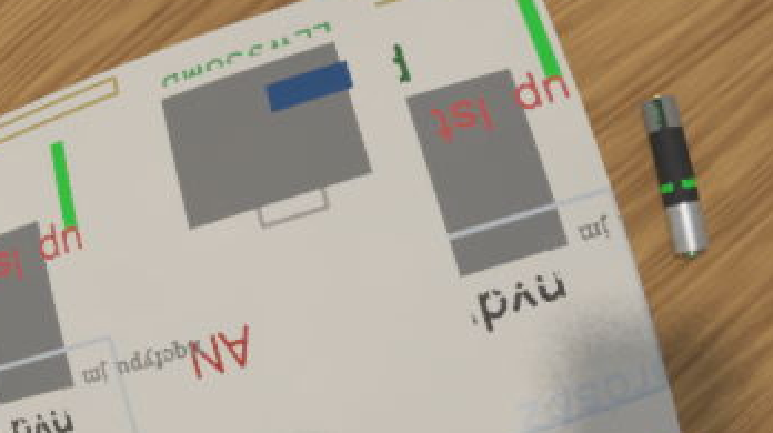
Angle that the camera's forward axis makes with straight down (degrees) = 8
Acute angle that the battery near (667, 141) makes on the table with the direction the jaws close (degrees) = 80
